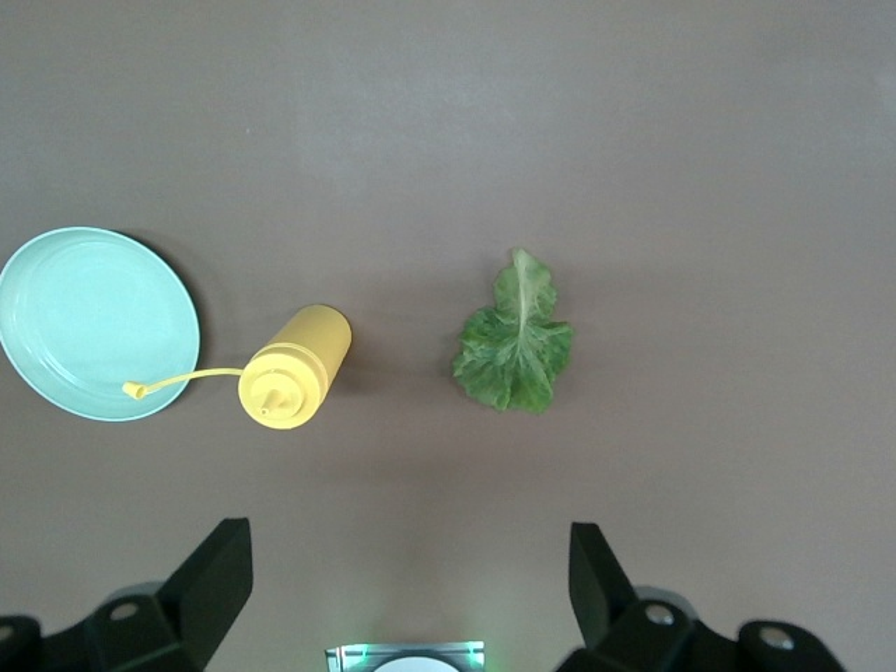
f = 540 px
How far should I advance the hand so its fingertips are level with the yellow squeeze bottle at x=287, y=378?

23.3 centimeters

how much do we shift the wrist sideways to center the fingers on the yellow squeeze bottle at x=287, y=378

left by 10.6 centimeters

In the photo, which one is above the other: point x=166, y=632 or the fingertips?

the fingertips

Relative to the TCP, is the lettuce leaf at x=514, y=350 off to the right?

yes

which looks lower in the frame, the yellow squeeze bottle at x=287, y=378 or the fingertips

the fingertips

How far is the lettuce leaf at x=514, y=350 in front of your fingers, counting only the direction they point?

38.8 centimeters

